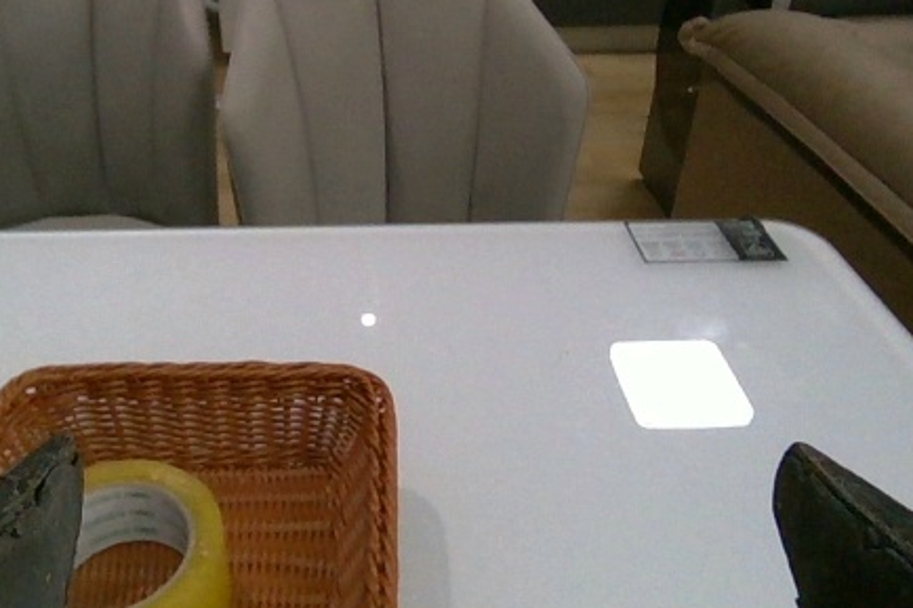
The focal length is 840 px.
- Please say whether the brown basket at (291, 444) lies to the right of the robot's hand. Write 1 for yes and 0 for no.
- 0
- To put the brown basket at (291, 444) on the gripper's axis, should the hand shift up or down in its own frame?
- down
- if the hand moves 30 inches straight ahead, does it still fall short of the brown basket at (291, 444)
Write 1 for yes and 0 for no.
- 0
